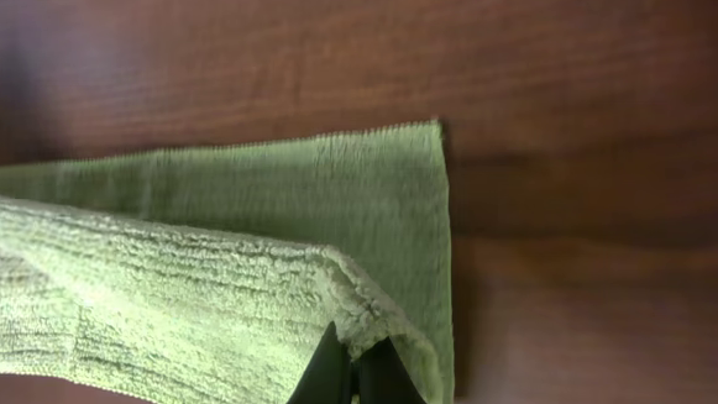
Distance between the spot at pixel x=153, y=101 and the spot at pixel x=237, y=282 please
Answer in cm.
13.4
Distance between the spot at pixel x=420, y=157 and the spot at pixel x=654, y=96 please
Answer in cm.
8.6
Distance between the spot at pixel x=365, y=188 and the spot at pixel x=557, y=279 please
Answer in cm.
8.3
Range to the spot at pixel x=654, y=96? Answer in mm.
145
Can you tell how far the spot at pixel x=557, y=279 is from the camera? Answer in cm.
14.8
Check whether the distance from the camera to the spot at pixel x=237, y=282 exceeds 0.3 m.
No
